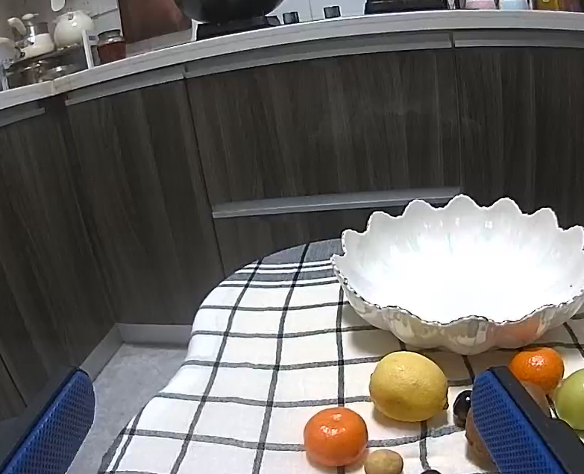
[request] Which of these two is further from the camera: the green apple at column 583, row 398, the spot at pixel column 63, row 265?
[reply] The spot at pixel column 63, row 265
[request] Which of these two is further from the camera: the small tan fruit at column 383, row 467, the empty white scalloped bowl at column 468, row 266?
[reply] The empty white scalloped bowl
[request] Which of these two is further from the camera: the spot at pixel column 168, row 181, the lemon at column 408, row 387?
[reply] The spot at pixel column 168, row 181
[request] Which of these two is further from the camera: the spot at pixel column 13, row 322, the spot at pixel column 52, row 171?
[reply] The spot at pixel column 52, row 171
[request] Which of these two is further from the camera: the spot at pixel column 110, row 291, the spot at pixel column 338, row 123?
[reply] The spot at pixel column 110, row 291
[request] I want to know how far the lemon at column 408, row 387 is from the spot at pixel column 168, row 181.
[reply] 92.2cm
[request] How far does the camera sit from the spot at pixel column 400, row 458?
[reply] 28.5cm
